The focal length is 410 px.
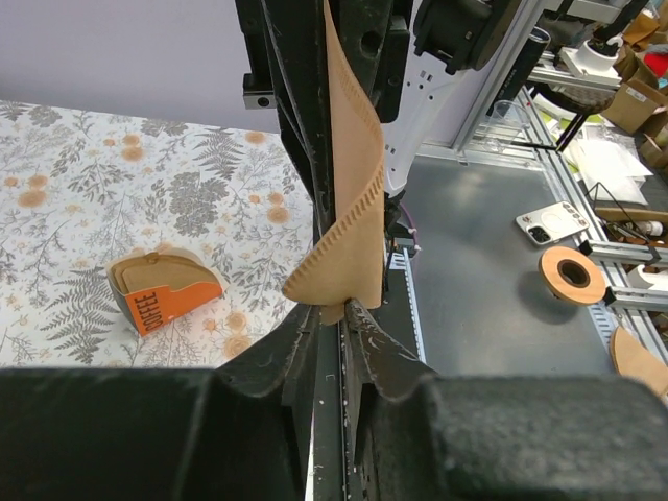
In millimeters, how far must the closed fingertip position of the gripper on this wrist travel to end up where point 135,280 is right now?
422

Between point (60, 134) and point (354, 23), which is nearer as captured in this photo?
point (354, 23)

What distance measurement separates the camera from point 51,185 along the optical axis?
0.690 m

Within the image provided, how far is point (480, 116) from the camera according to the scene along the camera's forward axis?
2.912 ft

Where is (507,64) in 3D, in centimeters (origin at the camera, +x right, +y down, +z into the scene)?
(34.1, -37.7, 79.9)

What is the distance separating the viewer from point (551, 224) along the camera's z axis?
838mm

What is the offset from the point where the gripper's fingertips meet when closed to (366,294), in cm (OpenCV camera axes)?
(1.4, -0.4, 0.3)

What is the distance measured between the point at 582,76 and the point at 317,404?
1.284m

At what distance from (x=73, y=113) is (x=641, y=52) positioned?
3574mm

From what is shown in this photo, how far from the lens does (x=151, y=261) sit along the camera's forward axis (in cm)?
51.5

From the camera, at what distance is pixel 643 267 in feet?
2.647

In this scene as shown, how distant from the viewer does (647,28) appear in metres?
2.763

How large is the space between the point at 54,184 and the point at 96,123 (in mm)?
173

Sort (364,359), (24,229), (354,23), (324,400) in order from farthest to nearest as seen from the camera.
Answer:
(24,229)
(324,400)
(354,23)
(364,359)

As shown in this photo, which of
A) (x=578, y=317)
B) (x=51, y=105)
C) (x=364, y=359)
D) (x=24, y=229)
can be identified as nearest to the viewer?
(x=364, y=359)

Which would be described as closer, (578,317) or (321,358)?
(321,358)

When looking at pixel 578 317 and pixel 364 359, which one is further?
pixel 578 317

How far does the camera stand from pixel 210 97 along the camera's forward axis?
83.4 centimetres

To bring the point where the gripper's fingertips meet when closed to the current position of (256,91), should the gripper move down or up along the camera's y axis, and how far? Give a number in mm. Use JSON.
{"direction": "up", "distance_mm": 101}

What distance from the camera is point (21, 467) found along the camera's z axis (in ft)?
0.097

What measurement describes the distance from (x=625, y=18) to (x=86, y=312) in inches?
51.29

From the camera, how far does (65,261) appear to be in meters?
0.613

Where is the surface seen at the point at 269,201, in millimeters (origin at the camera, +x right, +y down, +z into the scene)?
(-122, -97, 757)

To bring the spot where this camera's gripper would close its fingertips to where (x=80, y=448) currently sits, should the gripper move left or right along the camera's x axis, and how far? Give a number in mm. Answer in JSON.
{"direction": "left", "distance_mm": 17}

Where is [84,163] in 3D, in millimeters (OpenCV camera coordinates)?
(-456, -165, 731)

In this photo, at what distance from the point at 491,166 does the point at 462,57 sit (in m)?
0.528

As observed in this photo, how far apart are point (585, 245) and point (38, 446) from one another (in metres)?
0.940
